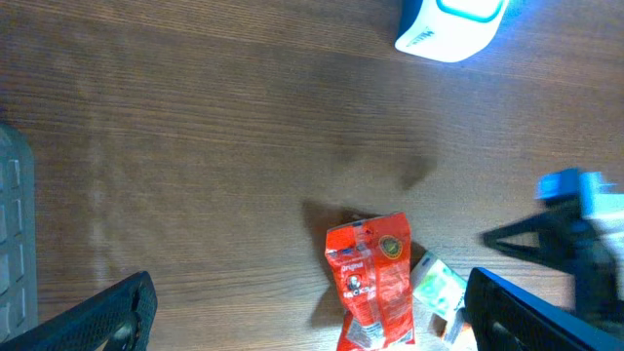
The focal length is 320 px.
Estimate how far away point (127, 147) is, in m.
0.308
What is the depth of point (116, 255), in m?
0.316
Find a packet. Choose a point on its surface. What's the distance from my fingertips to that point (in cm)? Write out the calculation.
Where the fingertips would meet: at (310, 288), depth ≈ 9.5 cm
Packet: at (367, 244), depth ≈ 34.5 cm
Ahead = object depth - fingertip depth = 34.5 - 9.5 = 25.0 cm
Right of the fingertips ≈ 5.9 cm
Down from the fingertips ≈ 4.0 cm
Total distance = sqrt(ahead^2 + right^2 + down^2) = sqrt(25.0^2 + 5.9^2 + 4.0^2) = 26.0 cm
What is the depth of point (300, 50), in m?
0.337
